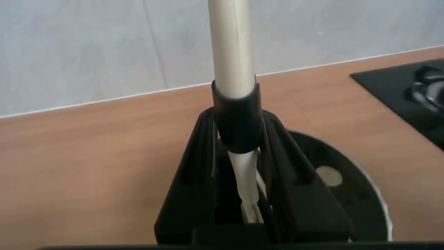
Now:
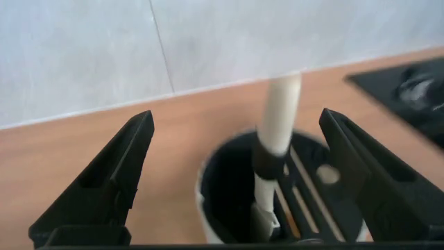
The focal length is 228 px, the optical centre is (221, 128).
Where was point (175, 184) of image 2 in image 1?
[161, 186]
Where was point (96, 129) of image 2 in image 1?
[82, 125]
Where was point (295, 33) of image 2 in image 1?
[297, 27]
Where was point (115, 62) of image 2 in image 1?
[104, 54]
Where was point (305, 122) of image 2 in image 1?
[307, 122]
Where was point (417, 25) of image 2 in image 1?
[432, 20]
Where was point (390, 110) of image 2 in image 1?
[398, 111]
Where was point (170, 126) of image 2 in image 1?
[160, 124]
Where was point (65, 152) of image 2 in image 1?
[48, 149]
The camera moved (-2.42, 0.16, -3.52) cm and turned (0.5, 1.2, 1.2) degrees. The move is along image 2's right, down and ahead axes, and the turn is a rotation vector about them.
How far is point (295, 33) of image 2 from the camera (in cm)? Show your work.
In image 1: (297, 27)
Lens distortion: small
Corrected for the turn = (297, 27) rotated by (-0.5, -1.2, -1.2) degrees = (289, 29)
Disparity in x = 289 − 295 = -6 px, too small to triangulate
Estimated depth ≈ 61.2 cm
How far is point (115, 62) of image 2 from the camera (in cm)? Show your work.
In image 1: (104, 54)
Lens distortion: small
Corrected for the turn = (104, 54) rotated by (-0.5, -1.2, -1.2) degrees = (97, 58)
Disparity in x = 97 − 115 = -18 px
Pixels from centre = 97 − 221 = -124 px
Depth = (focal length × move right − pixels from centre × move ahead) / disparity = (228 × (-2.42) − (-124) × (-3.52)) / (-18) = (-551.76 − 436.48) / (-18) = -988.24 / (-18) = 54.9 cm
